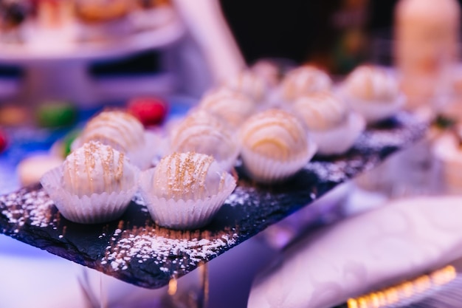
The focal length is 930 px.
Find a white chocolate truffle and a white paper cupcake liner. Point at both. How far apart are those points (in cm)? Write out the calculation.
White chocolate truffle: pixel (274, 146), depth ≈ 46.8 cm
White paper cupcake liner: pixel (86, 203), depth ≈ 41.5 cm
Difference in the image plane ≈ 9.0 cm
Depth difference = 46.8 - 41.5 = 5.3 cm
Distance = √(difference in the image plane² + depth difference²) = √(9.0² + 5.3²) = 10.4 cm
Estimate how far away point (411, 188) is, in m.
0.58
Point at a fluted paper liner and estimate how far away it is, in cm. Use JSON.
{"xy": [182, 207], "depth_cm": 41.2}
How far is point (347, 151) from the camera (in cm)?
52.6
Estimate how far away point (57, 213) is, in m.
0.44
